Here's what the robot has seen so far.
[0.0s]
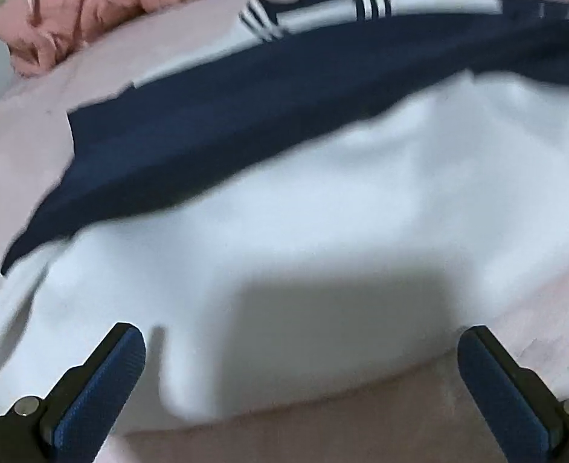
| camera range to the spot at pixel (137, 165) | 18.9 centimeters |
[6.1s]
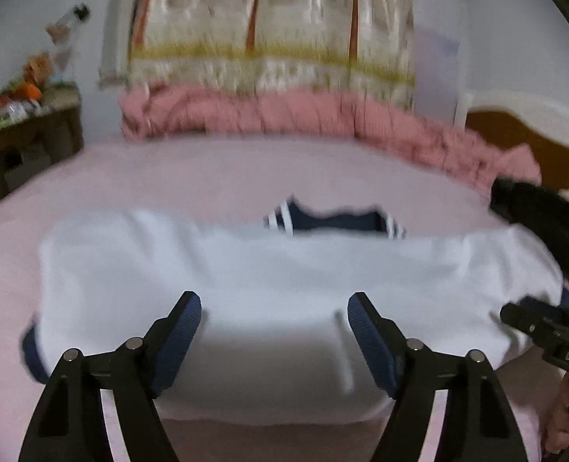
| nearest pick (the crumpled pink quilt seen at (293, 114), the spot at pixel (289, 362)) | The spot at pixel (289, 362) |
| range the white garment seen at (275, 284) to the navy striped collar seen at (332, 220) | 14.7 centimeters |
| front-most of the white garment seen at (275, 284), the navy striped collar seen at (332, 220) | The white garment |
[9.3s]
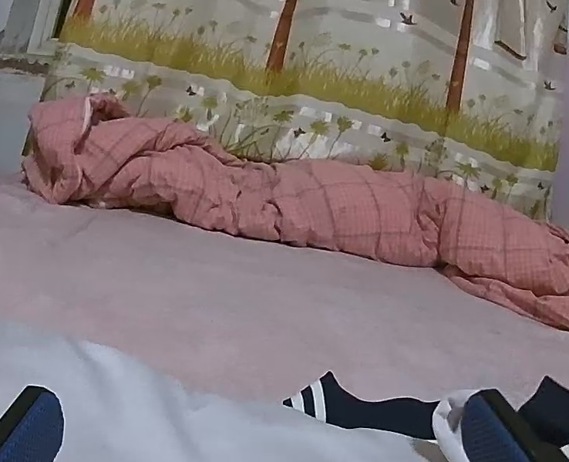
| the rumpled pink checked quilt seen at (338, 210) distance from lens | 97.6 centimeters |
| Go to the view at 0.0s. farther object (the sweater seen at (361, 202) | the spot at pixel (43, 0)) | The spot at pixel (43, 0) |
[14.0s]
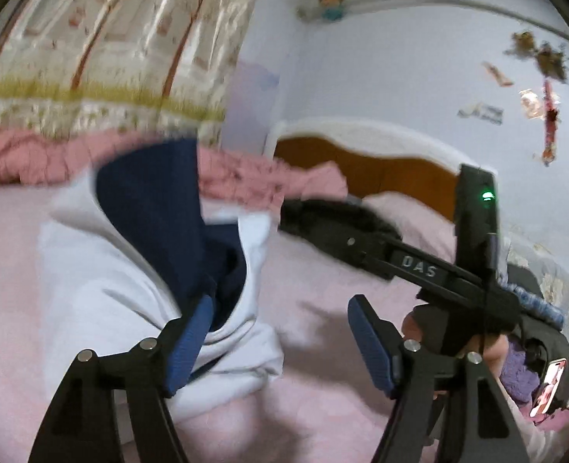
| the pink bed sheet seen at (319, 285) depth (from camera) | 41.3 centimeters |
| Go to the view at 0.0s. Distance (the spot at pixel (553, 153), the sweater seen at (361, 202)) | 9.1 centimeters |
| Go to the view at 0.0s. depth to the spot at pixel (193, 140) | 19.3 centimeters |
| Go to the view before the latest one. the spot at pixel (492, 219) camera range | 97.8 centimeters |
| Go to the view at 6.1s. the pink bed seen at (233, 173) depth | 43.6 centimeters |
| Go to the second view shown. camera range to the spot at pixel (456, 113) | 113.4 centimeters |
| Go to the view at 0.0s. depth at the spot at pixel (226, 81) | 27.3 centimeters |
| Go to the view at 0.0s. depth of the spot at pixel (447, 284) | 12.3 centimeters |
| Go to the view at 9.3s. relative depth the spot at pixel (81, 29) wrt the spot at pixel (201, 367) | 69.9 centimeters |
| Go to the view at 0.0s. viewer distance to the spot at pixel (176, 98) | 27.9 centimeters |
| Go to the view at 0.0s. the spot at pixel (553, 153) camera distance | 12.8 centimeters |
